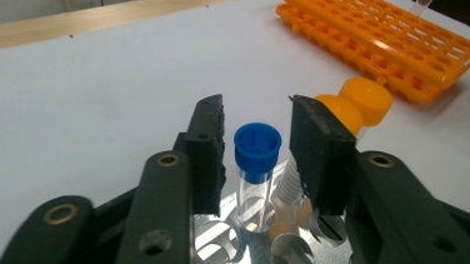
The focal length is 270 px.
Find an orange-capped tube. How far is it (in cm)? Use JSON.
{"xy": [363, 91], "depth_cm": 11.3}
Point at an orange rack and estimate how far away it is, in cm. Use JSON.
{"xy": [414, 56], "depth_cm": 30.3}
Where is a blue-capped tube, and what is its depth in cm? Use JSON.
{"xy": [256, 138], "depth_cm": 8.3}
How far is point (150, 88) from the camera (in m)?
0.287
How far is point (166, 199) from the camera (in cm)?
5.8
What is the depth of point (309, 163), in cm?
8.7
